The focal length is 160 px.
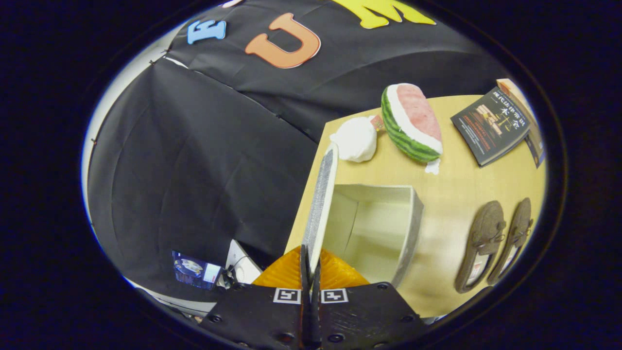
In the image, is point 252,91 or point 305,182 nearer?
point 252,91

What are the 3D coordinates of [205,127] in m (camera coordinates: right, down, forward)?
(-0.649, -0.341, 0.710)

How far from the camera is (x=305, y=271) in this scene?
0.313 ft

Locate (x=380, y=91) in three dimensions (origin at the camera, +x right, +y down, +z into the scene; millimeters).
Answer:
(288, -440, 546)

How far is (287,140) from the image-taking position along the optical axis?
1.001 m

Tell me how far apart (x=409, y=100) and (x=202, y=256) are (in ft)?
4.895

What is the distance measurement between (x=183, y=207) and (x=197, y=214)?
0.111 m

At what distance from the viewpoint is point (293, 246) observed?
0.549m

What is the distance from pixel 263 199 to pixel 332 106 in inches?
30.85

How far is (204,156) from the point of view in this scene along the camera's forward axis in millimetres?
755

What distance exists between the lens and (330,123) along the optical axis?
2.602ft

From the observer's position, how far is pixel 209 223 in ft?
2.708

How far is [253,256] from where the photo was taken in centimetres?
101.4

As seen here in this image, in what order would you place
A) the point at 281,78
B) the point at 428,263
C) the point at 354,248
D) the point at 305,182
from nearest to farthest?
the point at 428,263
the point at 354,248
the point at 281,78
the point at 305,182

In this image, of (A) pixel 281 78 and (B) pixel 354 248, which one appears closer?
(B) pixel 354 248

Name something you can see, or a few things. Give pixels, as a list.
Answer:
- lid [320,204]

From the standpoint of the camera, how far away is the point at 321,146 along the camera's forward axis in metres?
0.746

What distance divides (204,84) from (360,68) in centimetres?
89.2
